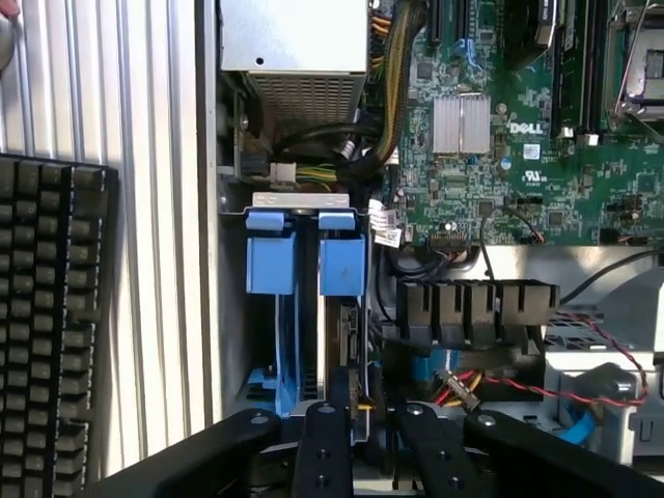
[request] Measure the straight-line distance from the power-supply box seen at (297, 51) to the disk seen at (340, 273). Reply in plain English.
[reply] The actual distance between the power-supply box seen at (297, 51) and the disk seen at (340, 273) is close to 9.9 cm.
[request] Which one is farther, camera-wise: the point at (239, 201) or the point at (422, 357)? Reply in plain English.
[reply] In terms of distance to the camera, between the point at (239, 201) and the point at (422, 357) the larger belongs to the point at (422, 357).
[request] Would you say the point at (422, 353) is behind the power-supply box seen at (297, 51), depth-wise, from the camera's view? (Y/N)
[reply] Y
